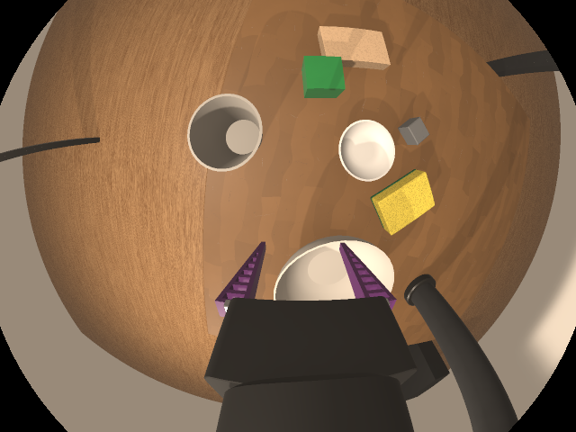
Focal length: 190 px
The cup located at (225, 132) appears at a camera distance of 26.3 cm.
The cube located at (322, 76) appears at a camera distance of 19.9 cm.
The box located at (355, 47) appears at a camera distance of 19.5 cm.
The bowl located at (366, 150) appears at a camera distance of 27.5 cm.
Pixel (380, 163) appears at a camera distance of 27.6 cm.
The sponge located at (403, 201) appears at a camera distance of 27.0 cm.
